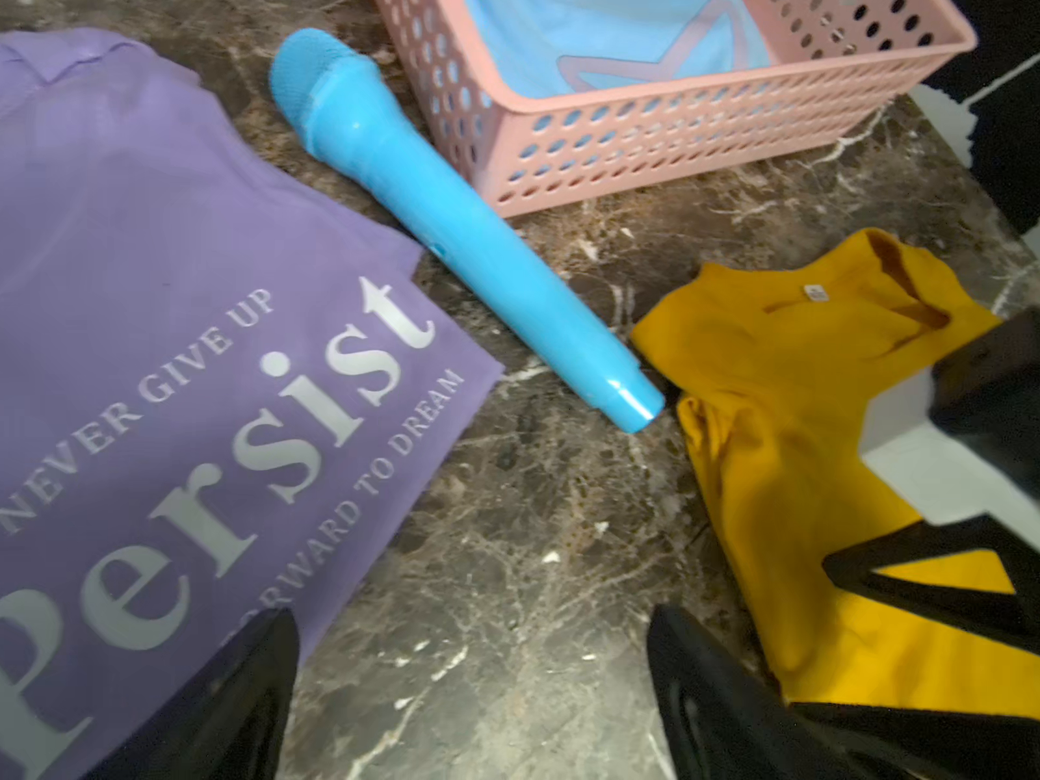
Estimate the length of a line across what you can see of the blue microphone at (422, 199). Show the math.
Actual size ≈ 23.2 cm
Endpoints: (284, 43), (629, 432)
Size in pixels = √((629 − 284)² + (432 − 43)²) = 520 px
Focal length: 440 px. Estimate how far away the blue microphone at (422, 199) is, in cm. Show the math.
Depth = focal length × actual size ÷ size in pixels = 440 × 23.2 ÷ 520 = 19.6 cm
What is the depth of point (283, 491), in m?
0.168
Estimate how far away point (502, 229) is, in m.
0.203
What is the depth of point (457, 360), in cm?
20.5
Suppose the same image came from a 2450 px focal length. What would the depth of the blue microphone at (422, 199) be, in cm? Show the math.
Depth = focal length × actual size ÷ size in pixels = 2450 × 23.2 ÷ 520 = 109.3 cm
